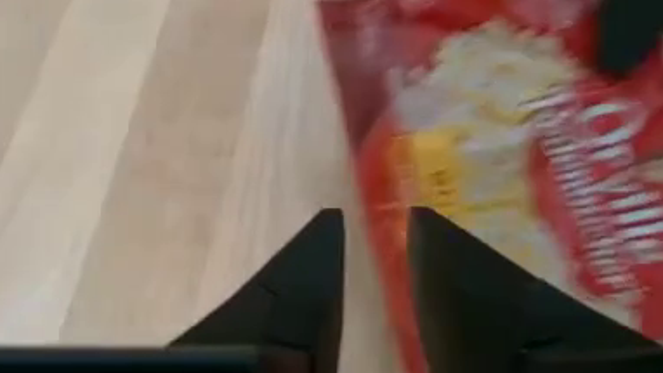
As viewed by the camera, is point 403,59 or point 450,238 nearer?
point 450,238

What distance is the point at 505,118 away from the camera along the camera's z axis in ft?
0.57

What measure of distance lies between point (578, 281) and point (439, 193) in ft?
0.16

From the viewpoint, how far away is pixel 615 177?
169 millimetres

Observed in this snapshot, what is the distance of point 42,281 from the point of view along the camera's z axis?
0.703 ft

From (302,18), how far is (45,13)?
0.393 ft

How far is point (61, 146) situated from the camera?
233 mm

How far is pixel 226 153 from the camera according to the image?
237mm

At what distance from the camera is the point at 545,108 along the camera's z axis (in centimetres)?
17.2

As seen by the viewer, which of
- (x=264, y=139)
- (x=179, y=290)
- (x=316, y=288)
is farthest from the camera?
(x=264, y=139)

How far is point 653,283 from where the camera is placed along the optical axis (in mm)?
168

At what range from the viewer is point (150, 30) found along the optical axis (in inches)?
10.04

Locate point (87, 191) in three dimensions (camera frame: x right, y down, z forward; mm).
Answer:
(-99, 2, 227)

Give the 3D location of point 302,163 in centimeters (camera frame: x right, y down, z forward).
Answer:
(-1.2, -1.0, 23.7)

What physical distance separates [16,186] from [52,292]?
0.156 feet

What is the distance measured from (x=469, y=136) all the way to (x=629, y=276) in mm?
62

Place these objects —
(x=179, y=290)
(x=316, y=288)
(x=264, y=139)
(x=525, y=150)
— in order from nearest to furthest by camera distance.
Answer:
(x=316, y=288) → (x=525, y=150) → (x=179, y=290) → (x=264, y=139)

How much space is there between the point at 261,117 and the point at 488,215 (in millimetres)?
112

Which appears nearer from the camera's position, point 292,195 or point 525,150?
point 525,150

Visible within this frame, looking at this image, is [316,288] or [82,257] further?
[82,257]

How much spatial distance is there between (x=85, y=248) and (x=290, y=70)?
114 mm

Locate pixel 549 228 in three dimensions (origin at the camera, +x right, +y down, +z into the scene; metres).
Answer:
(0.066, 0.012, 0.171)

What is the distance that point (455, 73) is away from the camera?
17.7 centimetres
